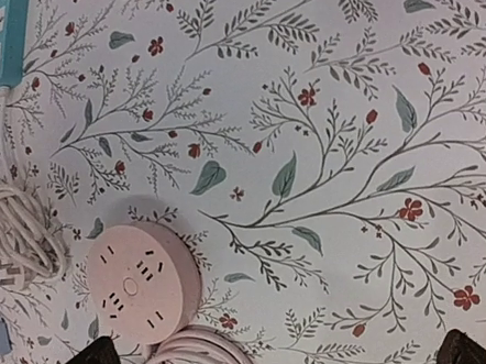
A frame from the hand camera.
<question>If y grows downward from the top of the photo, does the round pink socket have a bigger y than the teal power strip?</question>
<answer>yes</answer>
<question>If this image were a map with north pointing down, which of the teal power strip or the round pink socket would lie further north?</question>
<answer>the round pink socket</answer>
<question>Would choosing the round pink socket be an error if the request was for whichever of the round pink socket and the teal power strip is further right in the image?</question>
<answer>no</answer>
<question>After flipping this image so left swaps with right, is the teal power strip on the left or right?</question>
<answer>right</answer>
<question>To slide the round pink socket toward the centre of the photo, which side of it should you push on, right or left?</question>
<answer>left</answer>
